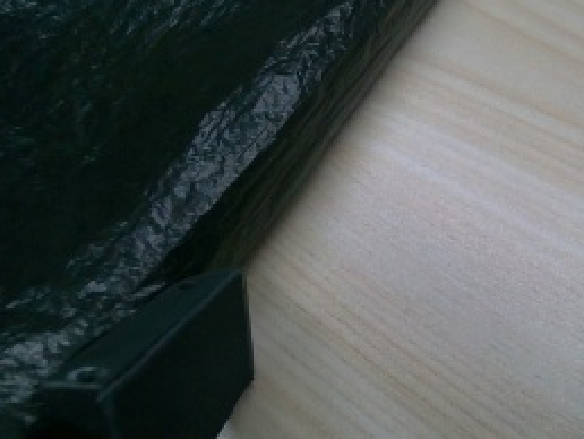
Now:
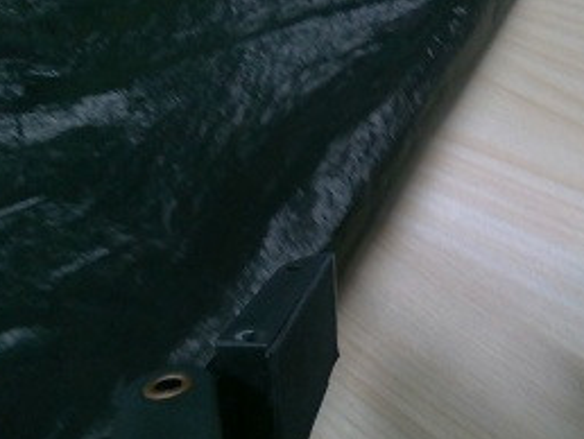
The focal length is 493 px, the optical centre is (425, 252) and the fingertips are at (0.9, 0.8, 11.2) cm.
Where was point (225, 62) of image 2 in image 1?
out of view
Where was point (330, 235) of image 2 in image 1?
[263, 152]
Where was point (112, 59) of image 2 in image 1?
out of view
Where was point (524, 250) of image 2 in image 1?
[497, 177]
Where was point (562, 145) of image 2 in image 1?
[538, 71]
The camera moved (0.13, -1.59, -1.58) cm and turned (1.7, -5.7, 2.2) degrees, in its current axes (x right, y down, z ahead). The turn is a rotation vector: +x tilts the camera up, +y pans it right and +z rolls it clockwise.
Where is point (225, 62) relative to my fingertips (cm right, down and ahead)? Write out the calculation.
In image 1: out of view, so can't triangulate
Depth ≈ 18.6 cm
Right of the camera = (x − centre x) × depth / focal length = (225 − 425) × 18.6 / 493 = -7.5 cm
Down from the camera = (y − centre y) × depth / focal length = (62 − 252) × 18.6 / 493 = -7.2 cm
From the fingertips = (right, down, depth) − fingertips = (-7.5, -7.2, 18.6) − (0.9, 0.8, 11.2) = (-8.4, -8.0, 7.4) cm
Between the fingers? no
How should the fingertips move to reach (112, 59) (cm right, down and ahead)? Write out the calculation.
In image 1: out of view, so can't triangulate
Depth ≈ 19.3 cm
Right of the camera ≈ -12.4 cm
Down from the camera ≈ -7.7 cm
From the fingertips = (right, down, depth) − fingertips = (-12.4, -7.7, 19.3) − (0.9, 0.8, 11.2) = (-13.3, -8.5, 8.1) cm
Between the fingers? no
